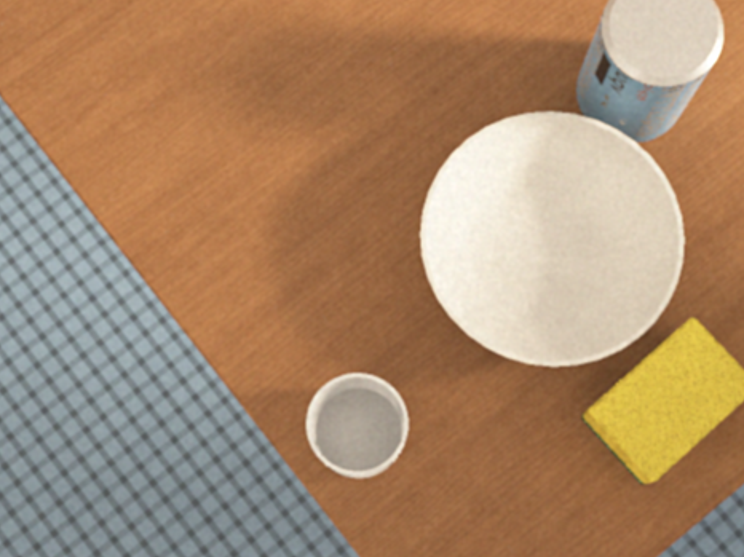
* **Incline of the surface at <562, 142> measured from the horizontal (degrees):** 52
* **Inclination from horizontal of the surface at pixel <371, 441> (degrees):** 0
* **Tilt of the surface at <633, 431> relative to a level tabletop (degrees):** 0
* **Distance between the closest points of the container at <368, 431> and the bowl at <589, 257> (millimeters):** 57
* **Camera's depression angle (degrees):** 77
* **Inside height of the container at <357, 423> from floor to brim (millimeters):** 41
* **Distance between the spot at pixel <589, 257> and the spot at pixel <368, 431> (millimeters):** 188
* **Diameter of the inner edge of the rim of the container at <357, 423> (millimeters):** 58
